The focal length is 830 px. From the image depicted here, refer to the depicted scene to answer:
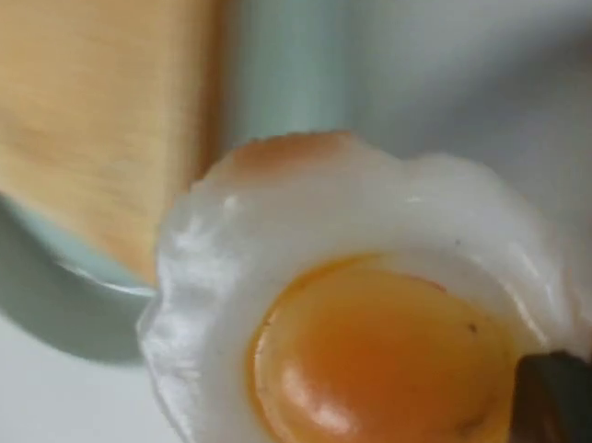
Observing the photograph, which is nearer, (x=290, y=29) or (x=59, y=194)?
(x=290, y=29)

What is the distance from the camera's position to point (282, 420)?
12.7cm

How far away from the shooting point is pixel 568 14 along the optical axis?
16.4cm

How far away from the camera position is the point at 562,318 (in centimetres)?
11.7

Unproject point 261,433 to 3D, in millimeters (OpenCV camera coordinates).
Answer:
(-5, 32, 128)

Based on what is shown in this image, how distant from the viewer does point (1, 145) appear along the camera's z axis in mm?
242

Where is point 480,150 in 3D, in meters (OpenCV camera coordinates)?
(0.037, -0.015, 0.172)

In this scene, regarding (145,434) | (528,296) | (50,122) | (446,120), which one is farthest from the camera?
(145,434)

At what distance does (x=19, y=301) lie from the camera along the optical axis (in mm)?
257

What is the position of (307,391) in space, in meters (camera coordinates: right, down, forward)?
(0.002, 0.025, 0.125)

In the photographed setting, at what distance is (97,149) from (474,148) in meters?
0.101

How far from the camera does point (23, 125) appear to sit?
23.4 cm

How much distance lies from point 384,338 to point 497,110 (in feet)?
0.210

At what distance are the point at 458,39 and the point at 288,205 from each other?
69mm

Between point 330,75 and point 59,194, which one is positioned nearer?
point 330,75

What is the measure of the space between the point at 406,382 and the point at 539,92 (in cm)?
6.8

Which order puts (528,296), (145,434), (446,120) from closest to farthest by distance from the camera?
(528,296), (446,120), (145,434)

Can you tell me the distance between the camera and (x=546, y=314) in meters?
0.119

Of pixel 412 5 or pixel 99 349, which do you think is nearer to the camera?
pixel 412 5

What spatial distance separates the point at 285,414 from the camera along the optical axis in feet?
0.416

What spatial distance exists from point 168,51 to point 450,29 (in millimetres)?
66

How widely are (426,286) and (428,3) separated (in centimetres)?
7.8

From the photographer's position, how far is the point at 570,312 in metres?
0.117
